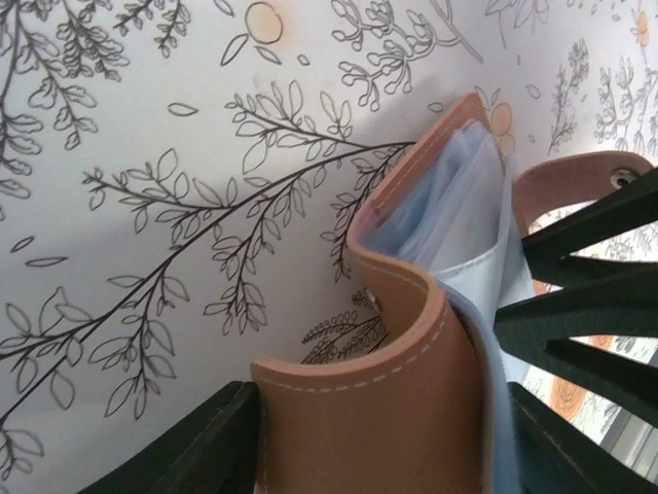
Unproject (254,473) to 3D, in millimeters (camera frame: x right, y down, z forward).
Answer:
(-14, 43, 86)

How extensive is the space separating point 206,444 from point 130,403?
0.107 ft

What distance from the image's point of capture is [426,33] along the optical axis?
128 millimetres

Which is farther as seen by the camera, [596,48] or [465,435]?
[596,48]

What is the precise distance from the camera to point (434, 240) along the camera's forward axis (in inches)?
4.44

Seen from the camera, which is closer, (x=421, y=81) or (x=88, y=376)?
(x=88, y=376)

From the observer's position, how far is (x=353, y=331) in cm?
12.4

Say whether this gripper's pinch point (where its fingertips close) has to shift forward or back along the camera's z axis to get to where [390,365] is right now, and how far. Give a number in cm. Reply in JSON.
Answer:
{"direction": "back", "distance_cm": 2.1}

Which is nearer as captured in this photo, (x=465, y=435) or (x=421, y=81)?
(x=465, y=435)

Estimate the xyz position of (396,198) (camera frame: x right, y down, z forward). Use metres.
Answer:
(0.019, -0.013, 0.122)

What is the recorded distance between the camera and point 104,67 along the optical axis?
0.083 meters

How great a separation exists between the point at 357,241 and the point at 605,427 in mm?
229

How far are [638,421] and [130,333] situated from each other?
322 millimetres

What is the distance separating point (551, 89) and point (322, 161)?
11.7 cm

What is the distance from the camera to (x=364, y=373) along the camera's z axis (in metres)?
0.074

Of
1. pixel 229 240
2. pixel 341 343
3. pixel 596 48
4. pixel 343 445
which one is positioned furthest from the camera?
pixel 596 48

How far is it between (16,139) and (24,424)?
4.9 centimetres

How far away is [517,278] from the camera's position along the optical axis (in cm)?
14.9

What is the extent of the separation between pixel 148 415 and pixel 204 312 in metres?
0.023

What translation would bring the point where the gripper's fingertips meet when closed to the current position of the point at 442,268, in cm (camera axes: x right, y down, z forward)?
(1.9, -2.9, 1.8)

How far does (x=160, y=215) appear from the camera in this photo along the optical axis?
92 mm

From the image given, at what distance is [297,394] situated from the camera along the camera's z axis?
7.8 cm

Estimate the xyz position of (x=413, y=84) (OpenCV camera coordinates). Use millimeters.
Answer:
(25, -47, 128)

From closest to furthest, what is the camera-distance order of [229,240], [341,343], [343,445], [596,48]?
1. [343,445]
2. [229,240]
3. [341,343]
4. [596,48]

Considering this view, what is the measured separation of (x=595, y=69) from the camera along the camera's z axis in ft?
0.627

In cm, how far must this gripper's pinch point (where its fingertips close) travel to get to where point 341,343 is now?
2.9

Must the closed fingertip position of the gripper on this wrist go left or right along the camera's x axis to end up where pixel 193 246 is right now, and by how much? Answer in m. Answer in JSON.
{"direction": "left", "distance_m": 0.038}
